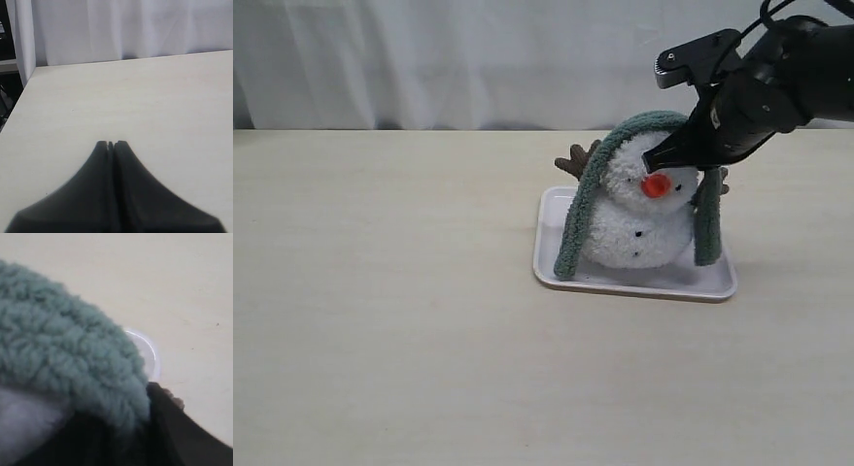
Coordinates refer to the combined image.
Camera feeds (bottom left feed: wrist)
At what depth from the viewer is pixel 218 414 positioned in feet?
1.029

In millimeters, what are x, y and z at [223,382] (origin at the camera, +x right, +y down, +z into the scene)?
(110, 34, 325)

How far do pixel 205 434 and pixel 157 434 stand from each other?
0.014 m

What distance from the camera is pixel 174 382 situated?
308mm

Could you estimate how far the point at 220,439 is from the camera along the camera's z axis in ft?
1.009

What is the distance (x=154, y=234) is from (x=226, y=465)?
0.325 meters

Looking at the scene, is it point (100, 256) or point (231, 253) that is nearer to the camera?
point (100, 256)

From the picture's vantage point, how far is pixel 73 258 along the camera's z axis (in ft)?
1.019

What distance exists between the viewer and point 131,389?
0.327 feet

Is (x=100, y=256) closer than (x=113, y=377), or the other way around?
(x=113, y=377)

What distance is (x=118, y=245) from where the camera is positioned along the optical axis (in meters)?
0.331

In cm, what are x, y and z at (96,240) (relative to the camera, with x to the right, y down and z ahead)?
(-2.2, -11.6, 32.4)

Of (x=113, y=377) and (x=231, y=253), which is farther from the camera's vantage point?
(x=231, y=253)

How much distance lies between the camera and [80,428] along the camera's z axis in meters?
0.084

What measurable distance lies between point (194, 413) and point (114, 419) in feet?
0.743

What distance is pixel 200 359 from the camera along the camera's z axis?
32.4cm
